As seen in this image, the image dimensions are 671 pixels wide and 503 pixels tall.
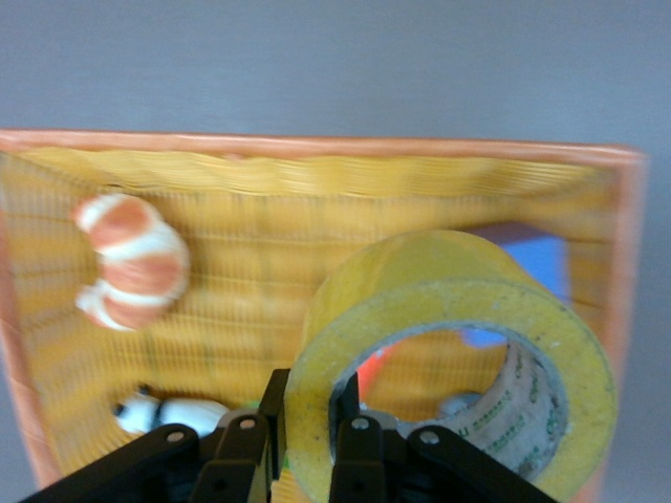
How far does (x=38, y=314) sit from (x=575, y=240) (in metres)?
0.368

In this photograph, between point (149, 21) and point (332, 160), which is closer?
point (332, 160)

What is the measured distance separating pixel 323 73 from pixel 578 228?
198 millimetres

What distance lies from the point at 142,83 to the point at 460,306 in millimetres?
278

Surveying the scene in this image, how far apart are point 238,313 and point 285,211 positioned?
9.0cm

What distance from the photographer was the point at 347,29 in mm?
273

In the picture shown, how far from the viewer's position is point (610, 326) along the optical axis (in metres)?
0.245

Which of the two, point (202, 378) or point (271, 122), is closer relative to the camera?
point (271, 122)

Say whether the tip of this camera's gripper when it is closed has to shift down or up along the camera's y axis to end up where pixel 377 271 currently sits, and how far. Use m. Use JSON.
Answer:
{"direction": "up", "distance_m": 0.057}

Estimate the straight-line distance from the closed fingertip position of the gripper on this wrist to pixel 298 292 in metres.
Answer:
0.156

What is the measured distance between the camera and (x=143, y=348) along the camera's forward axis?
329 mm

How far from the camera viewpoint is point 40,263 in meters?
0.282

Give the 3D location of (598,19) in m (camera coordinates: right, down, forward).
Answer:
(0.171, -0.156, 0.266)

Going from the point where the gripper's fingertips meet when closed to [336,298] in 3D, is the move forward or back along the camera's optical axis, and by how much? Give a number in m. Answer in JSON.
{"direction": "back", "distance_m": 0.025}

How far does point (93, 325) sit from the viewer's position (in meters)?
0.317

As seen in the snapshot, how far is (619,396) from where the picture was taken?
333 millimetres

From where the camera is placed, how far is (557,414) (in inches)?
5.37

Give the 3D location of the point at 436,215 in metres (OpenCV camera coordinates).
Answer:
(0.071, -0.030, 0.297)

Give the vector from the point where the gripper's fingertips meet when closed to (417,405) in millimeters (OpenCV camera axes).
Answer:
(75, 60, 169)

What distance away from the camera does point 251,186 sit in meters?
0.284

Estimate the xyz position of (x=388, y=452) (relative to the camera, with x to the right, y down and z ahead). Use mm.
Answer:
(14, 55, 112)

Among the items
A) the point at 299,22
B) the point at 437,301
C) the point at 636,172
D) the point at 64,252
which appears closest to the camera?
the point at 437,301

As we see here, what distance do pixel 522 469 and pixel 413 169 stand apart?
0.167 m

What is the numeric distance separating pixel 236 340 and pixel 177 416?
73 mm

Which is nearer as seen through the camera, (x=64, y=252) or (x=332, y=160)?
(x=332, y=160)

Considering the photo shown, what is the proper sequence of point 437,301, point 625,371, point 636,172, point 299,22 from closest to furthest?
point 437,301 → point 636,172 → point 299,22 → point 625,371

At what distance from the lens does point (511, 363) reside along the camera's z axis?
0.174m
